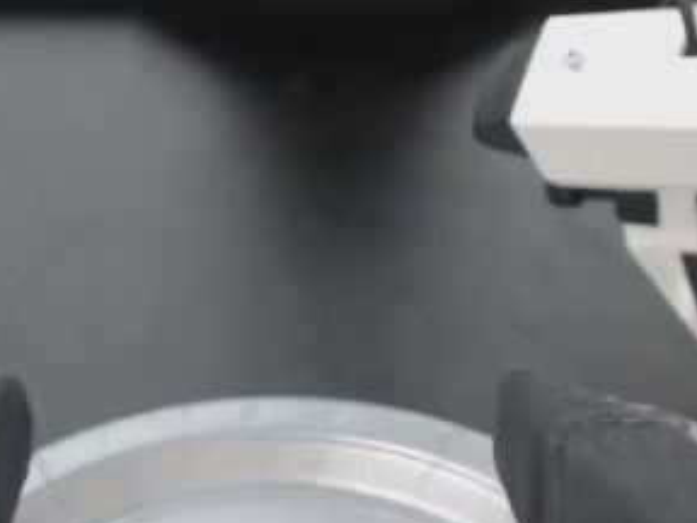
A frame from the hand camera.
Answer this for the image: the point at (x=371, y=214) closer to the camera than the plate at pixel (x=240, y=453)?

nope

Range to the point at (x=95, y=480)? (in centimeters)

I'd say 45.1 centimeters.

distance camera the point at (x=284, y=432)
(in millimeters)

Roughly 476 millimeters from the viewpoint.

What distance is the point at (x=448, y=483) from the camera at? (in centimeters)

I'd say 46.4 centimeters.

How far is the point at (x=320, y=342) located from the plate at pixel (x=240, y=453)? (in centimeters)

Estimated: 7.3 centimeters.

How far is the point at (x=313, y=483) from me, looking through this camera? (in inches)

The camera is 18.4 inches from the point at (x=313, y=483).

